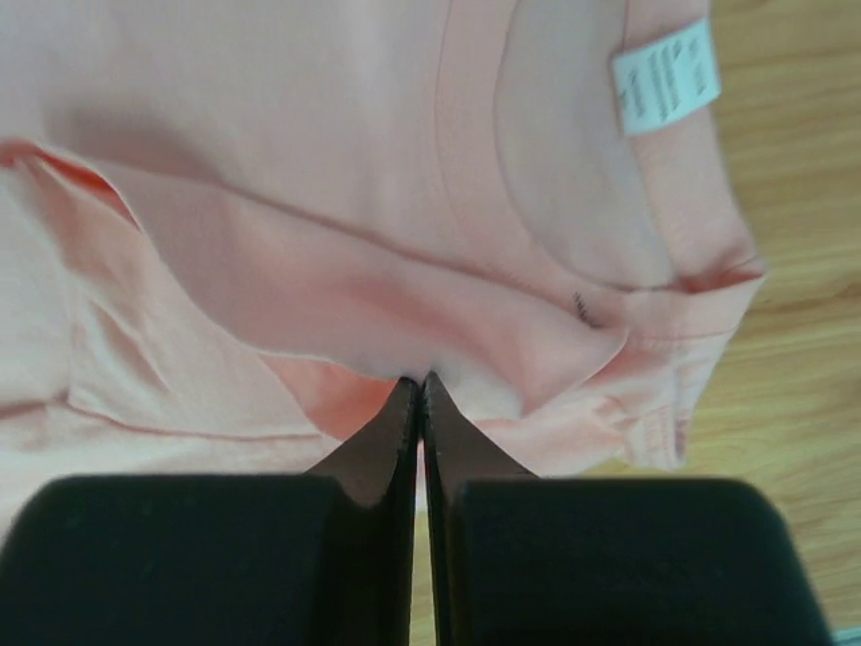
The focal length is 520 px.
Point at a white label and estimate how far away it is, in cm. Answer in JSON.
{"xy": [667, 80], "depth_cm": 16.4}
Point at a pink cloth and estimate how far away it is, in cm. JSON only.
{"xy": [276, 209], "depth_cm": 17.2}
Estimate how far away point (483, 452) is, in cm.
8.9
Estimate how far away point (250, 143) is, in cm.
16.4
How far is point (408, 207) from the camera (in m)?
0.18
